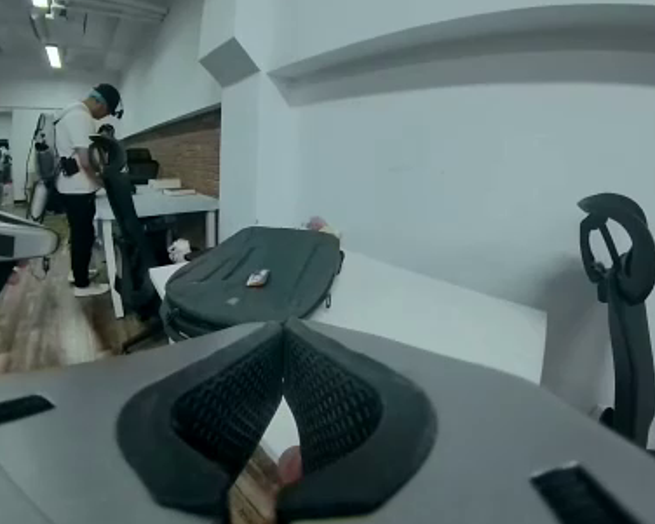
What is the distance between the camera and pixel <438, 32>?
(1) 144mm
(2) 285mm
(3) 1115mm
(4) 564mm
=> 4
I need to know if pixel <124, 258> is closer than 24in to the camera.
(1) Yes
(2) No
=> 2
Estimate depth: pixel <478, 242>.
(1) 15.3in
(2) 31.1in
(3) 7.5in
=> 2
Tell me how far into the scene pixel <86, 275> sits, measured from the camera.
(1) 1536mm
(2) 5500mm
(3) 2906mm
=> 1
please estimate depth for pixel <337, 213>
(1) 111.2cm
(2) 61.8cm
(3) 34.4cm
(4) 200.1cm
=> 1
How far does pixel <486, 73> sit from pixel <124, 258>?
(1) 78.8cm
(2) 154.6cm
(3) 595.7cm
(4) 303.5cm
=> 2
